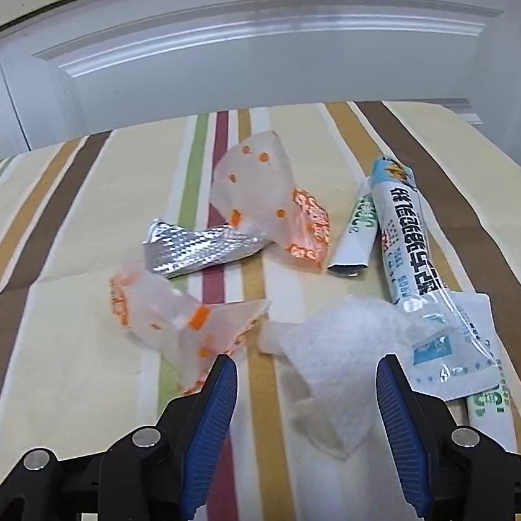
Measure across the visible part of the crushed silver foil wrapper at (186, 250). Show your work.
Real size ≈ 5.6 cm
Opposite edges: (143, 247), (250, 255)
Size in pixels = sqrt((250 - 143)^2 + (255 - 247)^2) = 107 px
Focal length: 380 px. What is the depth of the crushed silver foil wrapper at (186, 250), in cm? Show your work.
Depth = focal length * real size / size in pixels = 380 * 5.6 / 107 = 19.9 cm
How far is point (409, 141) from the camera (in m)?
0.299
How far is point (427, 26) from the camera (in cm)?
44.4
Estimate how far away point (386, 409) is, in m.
0.107
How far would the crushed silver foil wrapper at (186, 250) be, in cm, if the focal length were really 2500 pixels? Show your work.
Depth = focal length * real size / size in pixels = 2500 * 5.6 / 107 = 130.8 cm
